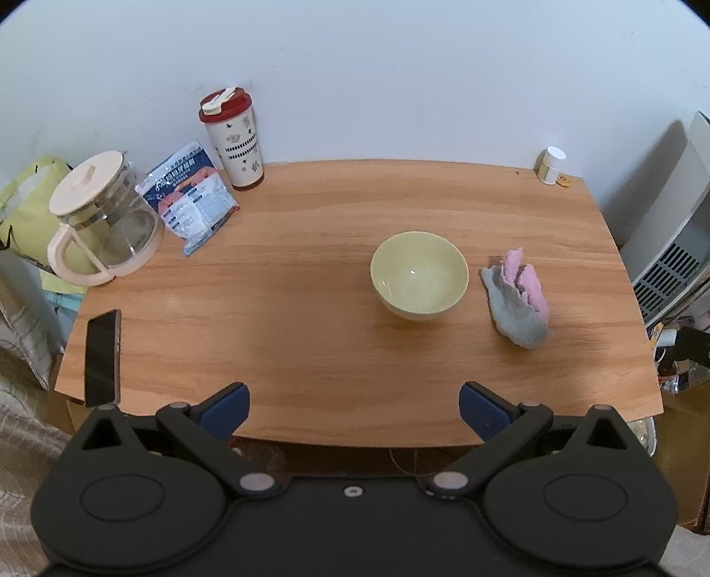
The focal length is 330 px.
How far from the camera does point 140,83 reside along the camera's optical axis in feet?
1.341

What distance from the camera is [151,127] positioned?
1.635ft

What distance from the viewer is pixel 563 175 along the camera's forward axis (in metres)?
0.541

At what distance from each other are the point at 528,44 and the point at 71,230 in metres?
0.769

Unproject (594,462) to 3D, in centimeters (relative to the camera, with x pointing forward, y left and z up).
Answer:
(5.4, -5.5, -3.6)

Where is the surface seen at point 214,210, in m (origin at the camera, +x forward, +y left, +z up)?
(0.494, 0.226, 0.151)

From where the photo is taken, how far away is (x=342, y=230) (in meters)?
0.499

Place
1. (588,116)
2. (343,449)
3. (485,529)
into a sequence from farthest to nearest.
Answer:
1. (588,116)
2. (343,449)
3. (485,529)

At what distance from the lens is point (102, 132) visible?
48.4 centimetres

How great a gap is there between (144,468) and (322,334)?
36.2 cm

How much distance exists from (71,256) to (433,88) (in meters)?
0.658

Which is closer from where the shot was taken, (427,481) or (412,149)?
(427,481)

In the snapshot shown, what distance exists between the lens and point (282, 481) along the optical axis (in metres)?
0.059

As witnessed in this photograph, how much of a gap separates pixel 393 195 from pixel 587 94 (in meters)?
0.412

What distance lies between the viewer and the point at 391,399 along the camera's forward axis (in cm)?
37.2

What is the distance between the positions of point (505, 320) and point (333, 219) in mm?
296

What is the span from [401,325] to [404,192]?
24.4 centimetres

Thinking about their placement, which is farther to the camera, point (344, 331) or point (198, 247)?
point (198, 247)

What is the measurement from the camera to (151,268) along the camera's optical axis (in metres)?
0.488

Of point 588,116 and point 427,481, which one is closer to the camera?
point 427,481

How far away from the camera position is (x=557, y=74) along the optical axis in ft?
1.215

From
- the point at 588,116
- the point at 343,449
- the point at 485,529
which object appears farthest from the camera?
the point at 588,116

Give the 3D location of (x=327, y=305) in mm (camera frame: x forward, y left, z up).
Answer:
(437, 34, -3)
